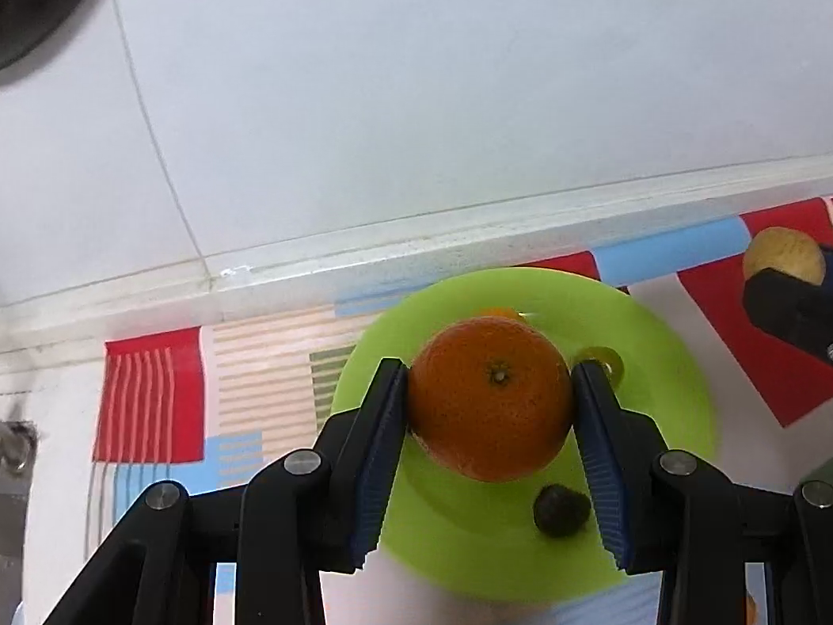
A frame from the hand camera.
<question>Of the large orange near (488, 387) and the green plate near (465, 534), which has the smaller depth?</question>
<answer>The large orange</answer>
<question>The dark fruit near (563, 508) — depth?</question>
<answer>About 8.0in</answer>
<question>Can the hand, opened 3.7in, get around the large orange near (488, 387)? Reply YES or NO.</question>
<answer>YES</answer>
